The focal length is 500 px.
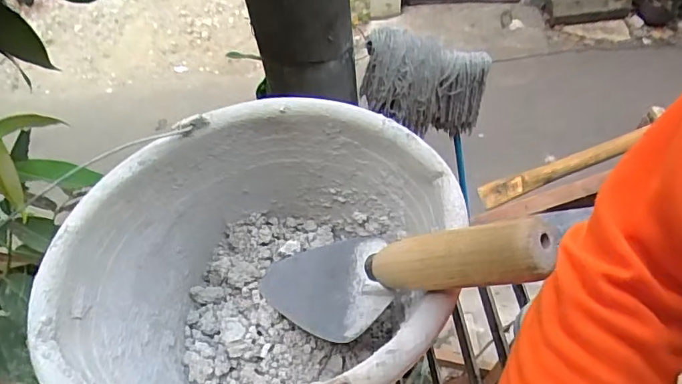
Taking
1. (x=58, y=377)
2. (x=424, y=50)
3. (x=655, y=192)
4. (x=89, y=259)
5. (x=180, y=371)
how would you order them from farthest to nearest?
1. (x=424, y=50)
2. (x=180, y=371)
3. (x=89, y=259)
4. (x=58, y=377)
5. (x=655, y=192)

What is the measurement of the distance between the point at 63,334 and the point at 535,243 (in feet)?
1.017

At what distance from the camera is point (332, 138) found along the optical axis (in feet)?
1.436

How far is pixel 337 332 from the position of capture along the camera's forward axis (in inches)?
15.87

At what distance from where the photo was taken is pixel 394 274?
32.6cm

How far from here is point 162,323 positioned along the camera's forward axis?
0.459 m

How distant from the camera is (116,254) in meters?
0.408

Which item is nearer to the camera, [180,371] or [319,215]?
[180,371]

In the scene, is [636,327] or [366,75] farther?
[366,75]

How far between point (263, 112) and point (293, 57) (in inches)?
32.32

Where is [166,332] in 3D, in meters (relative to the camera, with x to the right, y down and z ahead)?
(-0.160, 0.129, 0.462)

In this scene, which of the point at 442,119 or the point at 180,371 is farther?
the point at 442,119

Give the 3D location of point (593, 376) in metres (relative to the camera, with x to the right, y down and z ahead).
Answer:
(0.142, 0.104, 0.284)

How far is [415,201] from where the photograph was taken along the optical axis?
1.399 feet

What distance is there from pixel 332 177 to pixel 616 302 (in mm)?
259

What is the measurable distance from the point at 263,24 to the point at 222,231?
774 millimetres

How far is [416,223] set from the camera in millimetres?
437

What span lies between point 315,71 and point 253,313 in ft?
2.906

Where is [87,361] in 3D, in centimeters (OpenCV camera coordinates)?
(-17.6, 11.8, 35.0)

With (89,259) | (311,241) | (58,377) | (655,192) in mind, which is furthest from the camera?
(311,241)

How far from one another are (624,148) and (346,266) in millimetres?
439

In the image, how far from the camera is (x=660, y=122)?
0.947 ft

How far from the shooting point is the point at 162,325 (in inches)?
18.07
